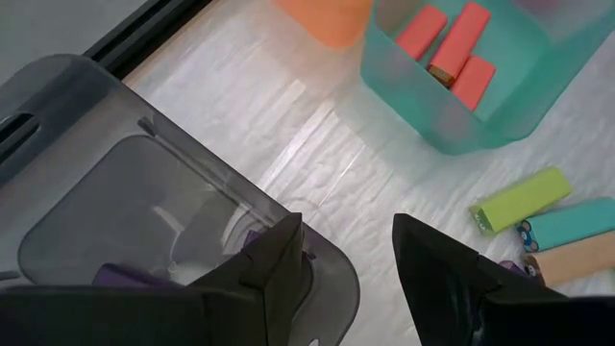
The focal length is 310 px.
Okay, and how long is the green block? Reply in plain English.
At its longest, the green block measures roughly 79mm.
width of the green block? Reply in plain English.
From the image, the width of the green block is estimated at 25mm.
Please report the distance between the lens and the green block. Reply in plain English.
From the viewpoint of this photo, the green block is 234mm away.
